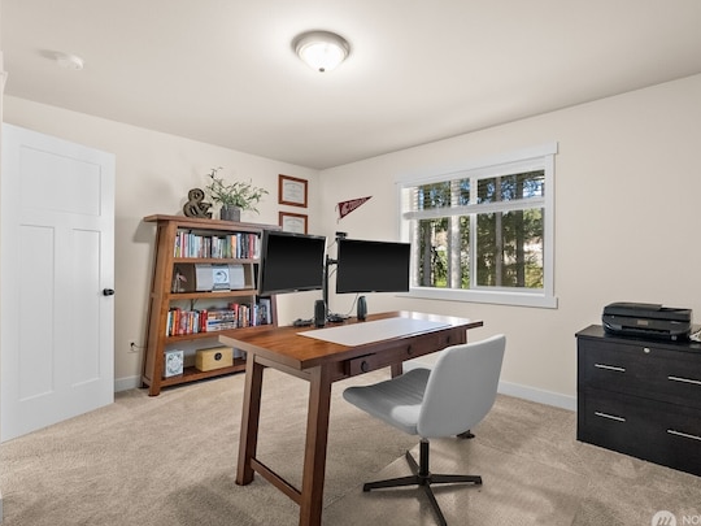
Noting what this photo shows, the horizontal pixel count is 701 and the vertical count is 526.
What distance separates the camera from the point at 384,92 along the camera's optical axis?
108 inches

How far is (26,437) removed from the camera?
2.51 metres

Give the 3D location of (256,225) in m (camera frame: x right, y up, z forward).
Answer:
(-0.94, 0.38, 3.87)

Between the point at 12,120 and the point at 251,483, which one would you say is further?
the point at 12,120

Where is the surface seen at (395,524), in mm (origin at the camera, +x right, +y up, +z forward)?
(196, -1133, 1660)

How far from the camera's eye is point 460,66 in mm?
2370

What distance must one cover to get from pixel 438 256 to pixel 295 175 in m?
2.06

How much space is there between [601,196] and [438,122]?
1404mm

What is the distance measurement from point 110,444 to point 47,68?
239cm

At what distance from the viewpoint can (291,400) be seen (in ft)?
10.4

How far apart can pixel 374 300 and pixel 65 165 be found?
304cm

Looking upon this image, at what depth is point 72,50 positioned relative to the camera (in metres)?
2.23

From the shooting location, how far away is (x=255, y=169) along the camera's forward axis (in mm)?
4387

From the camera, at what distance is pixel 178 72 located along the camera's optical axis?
2.48 m

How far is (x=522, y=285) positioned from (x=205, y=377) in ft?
9.99

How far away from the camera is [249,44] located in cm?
215

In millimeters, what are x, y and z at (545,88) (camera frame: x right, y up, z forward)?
(1359, 1208, 2649)

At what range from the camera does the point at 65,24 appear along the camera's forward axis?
6.55 feet

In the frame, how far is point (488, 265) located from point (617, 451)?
1.75 metres

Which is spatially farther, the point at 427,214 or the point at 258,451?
the point at 427,214

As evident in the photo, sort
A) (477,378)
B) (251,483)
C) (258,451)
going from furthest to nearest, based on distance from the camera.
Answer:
(258,451)
(251,483)
(477,378)

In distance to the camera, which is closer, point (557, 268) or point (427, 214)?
point (557, 268)

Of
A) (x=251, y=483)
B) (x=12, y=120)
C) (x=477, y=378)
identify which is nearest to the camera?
(x=477, y=378)
